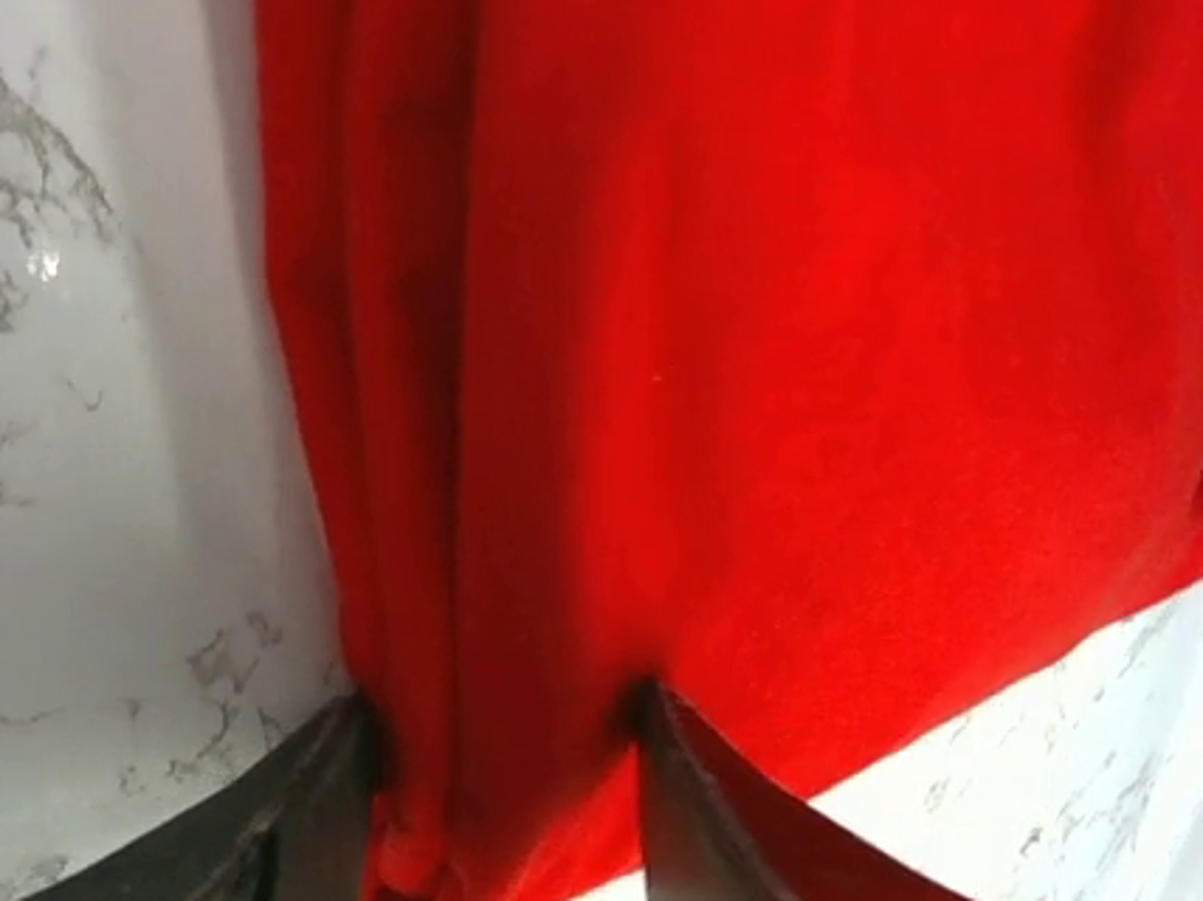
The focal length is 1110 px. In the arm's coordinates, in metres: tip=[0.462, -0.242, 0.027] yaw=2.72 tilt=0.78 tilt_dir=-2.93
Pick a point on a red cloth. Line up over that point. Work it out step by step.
Red cloth: pixel (784, 282)
Where the gripper would land: (496, 713)
Gap right in the picture ≈ 0.057 m
Gap up in the picture ≈ 0.050 m
Picture right, in the arm's axes = (cos(yaw), sin(yaw)) = (cos(2.72), sin(2.72)) = (-0.912, 0.409)
Picture up, in the arm's axes = (-sin(yaw), cos(yaw)) = (-0.409, -0.912)
Move = gap right · picture right + gap up · picture up = 0.057 · (-0.912, 0.409) + 0.050 · (-0.409, -0.912) = (-0.072, -0.022) m
New position = tip + move = (0.462, -0.242) + (-0.072, -0.022) = (0.390, -0.264) m
Distance to move = √((-0.072)² + (-0.022)²) = 0.075 m
Lined up to begin with (within 0.02 m)? 0.075 ≥ 0.02, so no
